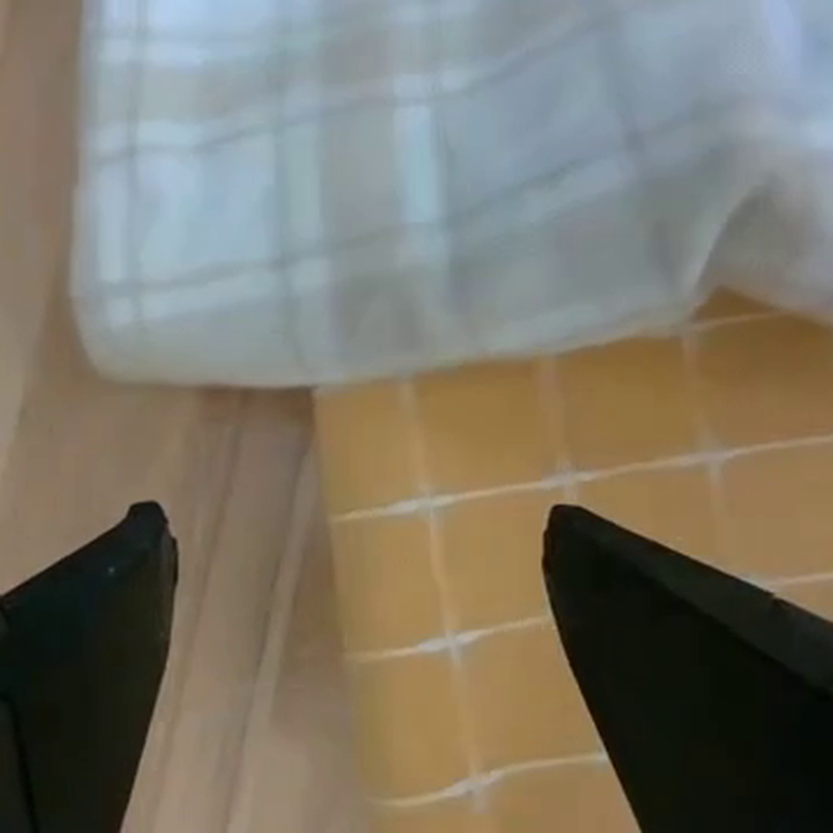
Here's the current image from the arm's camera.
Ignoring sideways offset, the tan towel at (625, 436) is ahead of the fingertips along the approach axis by 7.1 cm.
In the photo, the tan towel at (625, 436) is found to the right of the gripper.
